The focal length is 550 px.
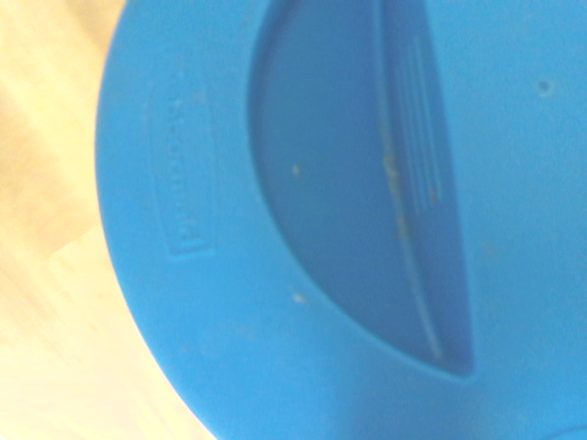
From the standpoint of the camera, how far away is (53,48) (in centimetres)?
32.2

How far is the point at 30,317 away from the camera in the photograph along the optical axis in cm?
37.5

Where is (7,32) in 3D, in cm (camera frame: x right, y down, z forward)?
(-16.1, -10.3, 31.5)

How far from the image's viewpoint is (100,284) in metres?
0.38

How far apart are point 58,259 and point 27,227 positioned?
0.092 ft

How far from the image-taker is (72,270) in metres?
0.37

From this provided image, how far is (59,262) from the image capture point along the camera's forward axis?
1.202 feet

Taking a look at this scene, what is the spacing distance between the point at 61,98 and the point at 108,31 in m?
0.05

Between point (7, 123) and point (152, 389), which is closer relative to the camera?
point (7, 123)

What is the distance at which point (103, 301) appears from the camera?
0.38 metres

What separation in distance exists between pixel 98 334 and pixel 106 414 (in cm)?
6.8

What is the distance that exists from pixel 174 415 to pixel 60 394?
83 millimetres

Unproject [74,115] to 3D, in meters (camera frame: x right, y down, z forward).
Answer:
(-0.132, -0.060, 0.337)

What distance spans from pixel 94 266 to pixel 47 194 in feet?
0.18

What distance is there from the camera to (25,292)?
36.9 centimetres

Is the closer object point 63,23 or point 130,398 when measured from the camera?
point 63,23

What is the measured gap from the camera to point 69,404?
1.325 feet

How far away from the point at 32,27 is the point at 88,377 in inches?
9.30

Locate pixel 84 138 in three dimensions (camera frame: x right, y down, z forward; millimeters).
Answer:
(-128, -47, 343)

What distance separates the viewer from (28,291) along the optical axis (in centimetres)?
36.9
